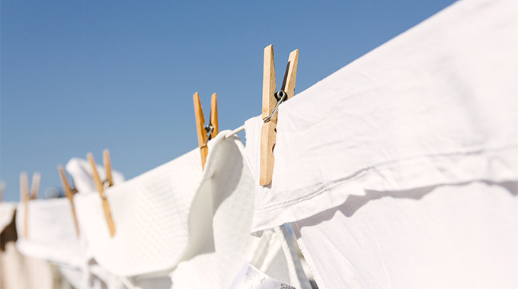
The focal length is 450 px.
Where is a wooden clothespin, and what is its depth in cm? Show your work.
Location: (271, 109)
Edge pixels: (262, 185), (273, 46)
Apparent span = √((273 − 262)² + (185 − 46)²) = 139 px
True span ≈ 7.1 cm
Distance from the camera = focal length × true span ÷ apparent span = 450 × 7.1 ÷ 139 = 23.0 cm
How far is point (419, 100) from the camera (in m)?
0.161
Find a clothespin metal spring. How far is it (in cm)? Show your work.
Location: (279, 100)
Edge pixels: (266, 122), (283, 90)
Apparent span = √((283 − 266)² + (122 − 90)²) = 36 px
True span ≈ 1.9 cm
Distance from the camera = focal length × true span ÷ apparent span = 450 × 1.9 ÷ 36 = 23.8 cm
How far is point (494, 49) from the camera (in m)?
0.144
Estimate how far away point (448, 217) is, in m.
0.163
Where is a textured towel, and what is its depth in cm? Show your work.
Location: (142, 218)
Edge pixels: (95, 259), (200, 166)
Apparent span = √((200 − 95)² + (259 − 166)²) = 140 px
True span ≈ 11.7 cm
Distance from the camera = focal length × true span ÷ apparent span = 450 × 11.7 ÷ 140 = 37.6 cm
